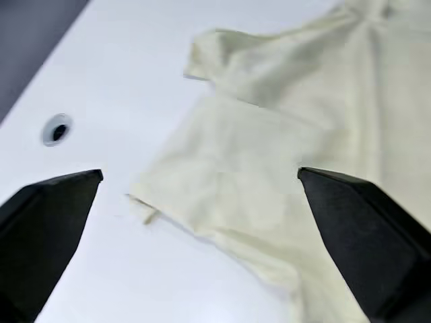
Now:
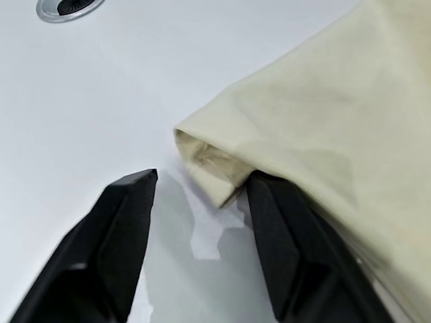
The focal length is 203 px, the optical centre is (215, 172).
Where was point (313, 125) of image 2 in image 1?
[177, 172]
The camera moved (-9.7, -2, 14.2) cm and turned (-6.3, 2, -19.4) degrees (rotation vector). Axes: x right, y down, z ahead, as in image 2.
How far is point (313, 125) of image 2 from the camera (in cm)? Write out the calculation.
In image 1: (177, 172)
Lens distortion: small
Corrected for the turn = (177, 172) rotated by (6.3, -2, 19.4) degrees = (175, 136)
Disparity in x = 175 - 313 = -138 px
Pixels from centre = 175 - 215 = -40 px
Depth = (focal length * move right - pixels from centre * move ahead) / disparity = (203 * (-9.7) - (-40) * 14.2) / (-138) = (-1969.1 - (-568)) / (-138) = -1401.1 / (-138) = 10.2 cm
